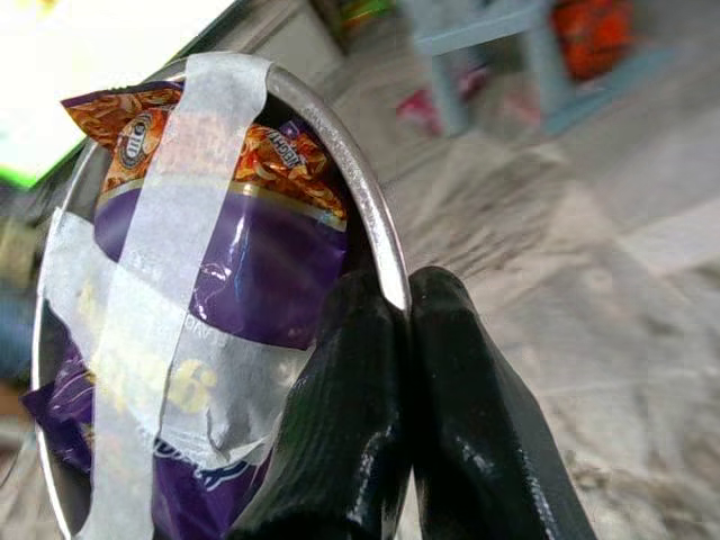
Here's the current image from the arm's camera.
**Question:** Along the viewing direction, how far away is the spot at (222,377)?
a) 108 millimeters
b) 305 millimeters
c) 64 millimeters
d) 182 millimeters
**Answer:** a) 108 millimeters

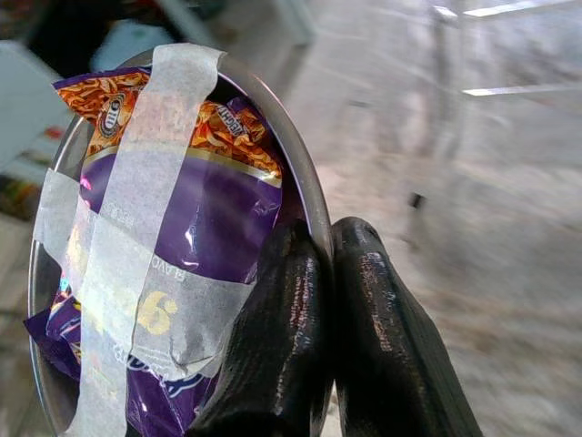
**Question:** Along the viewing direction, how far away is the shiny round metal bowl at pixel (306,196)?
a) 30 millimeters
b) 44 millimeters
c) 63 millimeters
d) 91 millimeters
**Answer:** d) 91 millimeters

